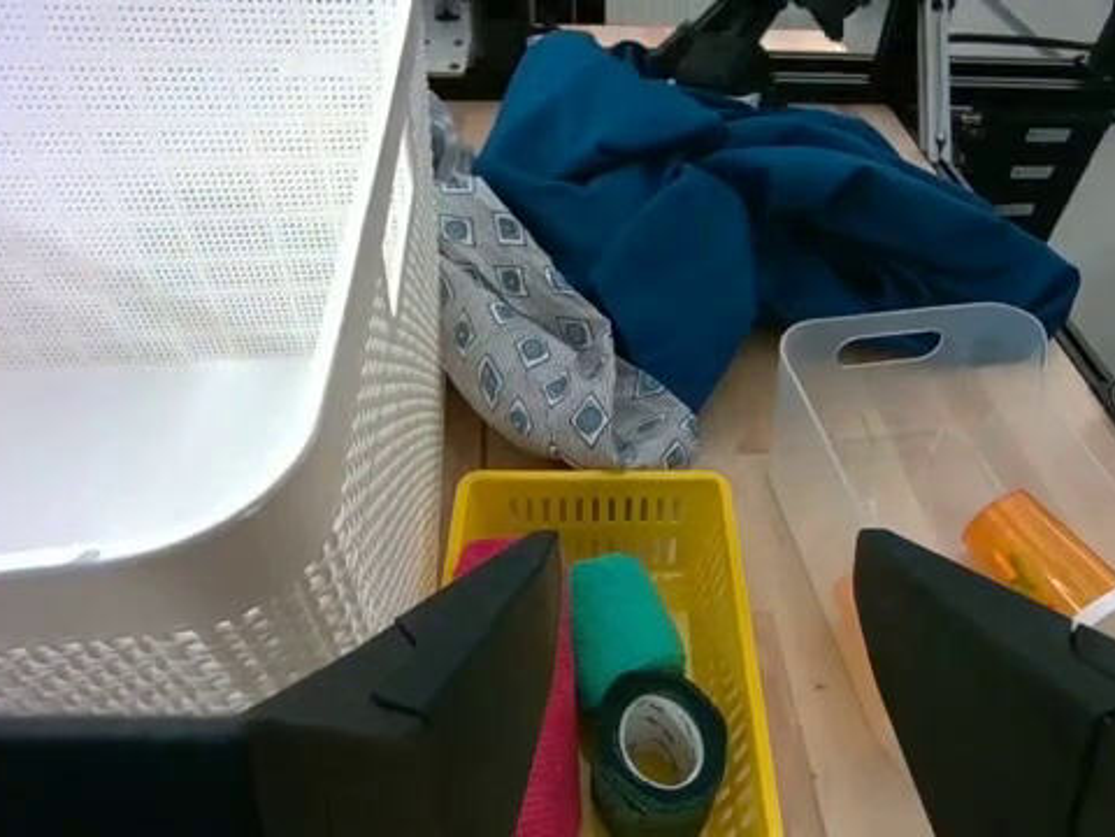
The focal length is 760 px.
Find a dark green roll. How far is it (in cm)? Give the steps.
Location: (663, 724)
Edge pixels: (595, 754), (725, 754)
Span in the image = 725 - 595 = 130 px
Actual span ~ 4.3 cm
Distance = focal length * actual span / span in the image = 760 * 4.3 / 130 = 25.1 cm
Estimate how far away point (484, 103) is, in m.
0.675
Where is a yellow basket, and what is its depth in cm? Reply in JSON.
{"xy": [651, 514], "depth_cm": 33.4}
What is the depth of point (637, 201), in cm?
39.5
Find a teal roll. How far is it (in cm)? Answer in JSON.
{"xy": [626, 638], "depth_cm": 28.3}
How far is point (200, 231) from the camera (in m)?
0.353
